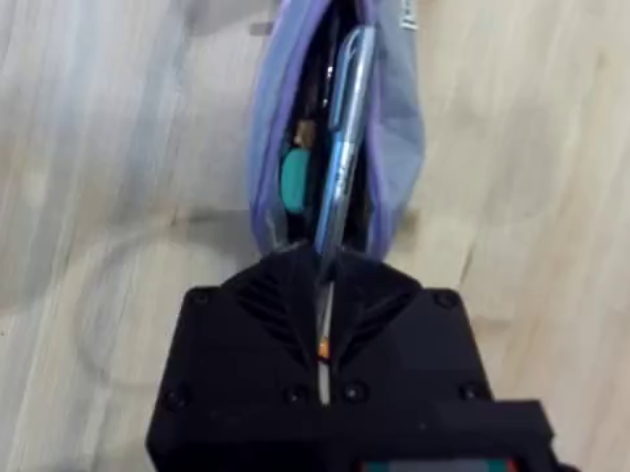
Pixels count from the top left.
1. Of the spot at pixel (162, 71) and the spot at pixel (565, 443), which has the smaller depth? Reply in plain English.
Looking at the spot at pixel (162, 71) and the spot at pixel (565, 443), the camera sits closer to the spot at pixel (162, 71).
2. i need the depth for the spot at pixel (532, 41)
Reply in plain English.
The camera sees the spot at pixel (532, 41) at a depth of 34.0 centimetres.
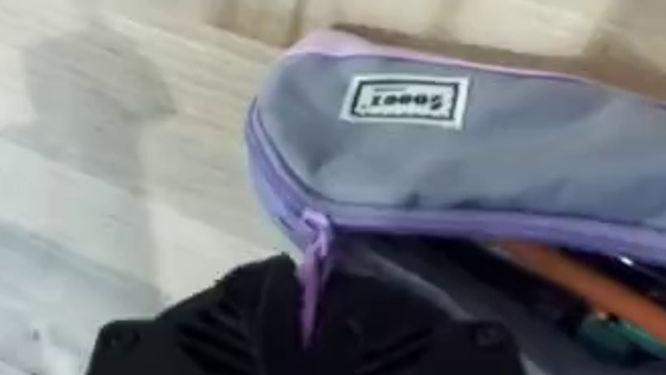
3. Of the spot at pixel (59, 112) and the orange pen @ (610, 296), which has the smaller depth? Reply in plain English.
Looking at the spot at pixel (59, 112) and the orange pen @ (610, 296), the camera sits closer to the orange pen @ (610, 296).
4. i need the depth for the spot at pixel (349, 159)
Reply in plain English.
The camera sees the spot at pixel (349, 159) at a depth of 22.8 centimetres.
